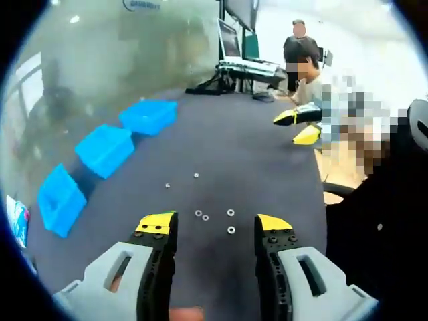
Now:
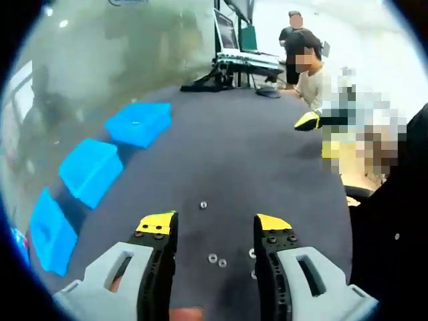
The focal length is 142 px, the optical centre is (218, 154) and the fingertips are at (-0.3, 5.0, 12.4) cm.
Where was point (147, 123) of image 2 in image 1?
[155, 117]
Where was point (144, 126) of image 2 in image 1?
[153, 119]
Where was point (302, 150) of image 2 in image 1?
[293, 151]
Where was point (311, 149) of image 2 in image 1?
[301, 151]
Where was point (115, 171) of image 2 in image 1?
[127, 151]
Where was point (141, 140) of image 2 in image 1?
[150, 129]
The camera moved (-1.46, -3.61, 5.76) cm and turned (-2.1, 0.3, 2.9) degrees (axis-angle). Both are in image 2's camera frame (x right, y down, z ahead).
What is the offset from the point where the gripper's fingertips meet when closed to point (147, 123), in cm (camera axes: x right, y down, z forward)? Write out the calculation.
In image 1: (155, 117)
Lens distortion: too large to triangulate
Depth ≈ 26.7 cm
Right of the camera ≈ -14.9 cm
Down from the camera ≈ -6.6 cm
From the fingertips = (right, down, depth) - fingertips = (-14.9, -6.6, 26.7) - (-0.3, 5.0, 12.4) = (-14.6, -11.6, 14.3) cm
Would closing now pinch that exact spot? no
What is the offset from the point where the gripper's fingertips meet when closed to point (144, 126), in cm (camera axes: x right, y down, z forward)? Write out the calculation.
In image 1: (153, 119)
Lens distortion: too large to triangulate
Depth ≈ 26.0 cm
Right of the camera ≈ -15.3 cm
Down from the camera ≈ -5.8 cm
From the fingertips = (right, down, depth) - fingertips = (-15.3, -5.8, 26.0) - (-0.3, 5.0, 12.4) = (-15.0, -10.8, 13.6) cm
Would closing now pinch that exact spot? no
